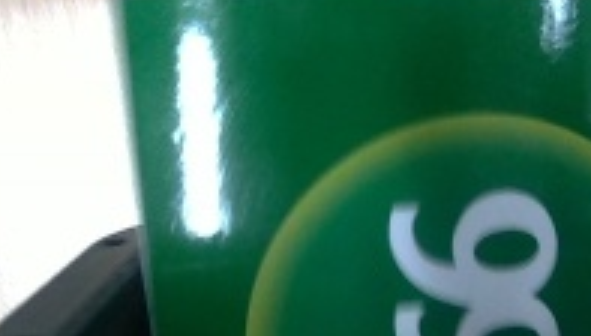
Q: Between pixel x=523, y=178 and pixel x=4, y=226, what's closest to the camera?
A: Pixel x=523, y=178
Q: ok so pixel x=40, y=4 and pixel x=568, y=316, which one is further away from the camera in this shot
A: Pixel x=40, y=4
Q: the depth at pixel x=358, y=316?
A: ~7.6 cm
